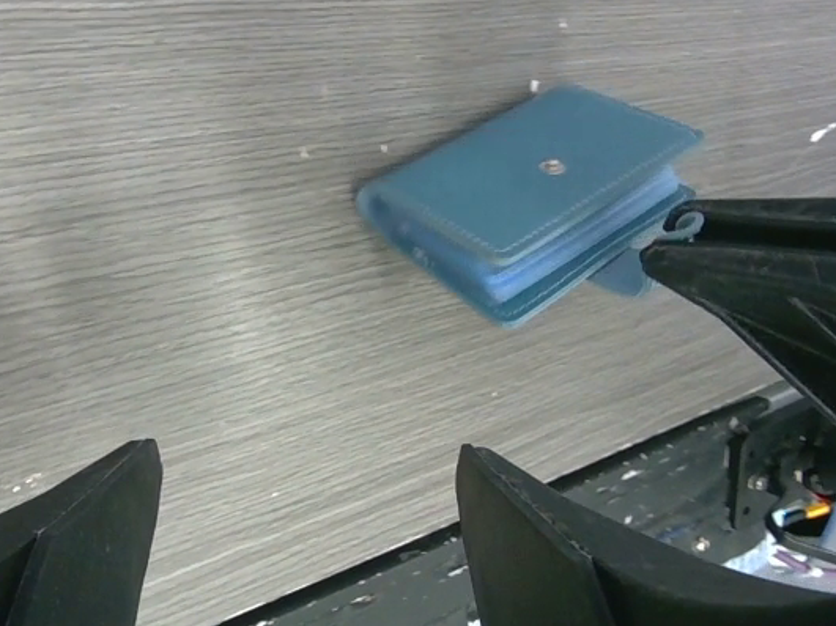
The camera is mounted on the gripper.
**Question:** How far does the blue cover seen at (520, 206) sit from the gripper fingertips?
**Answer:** 12.8 cm.

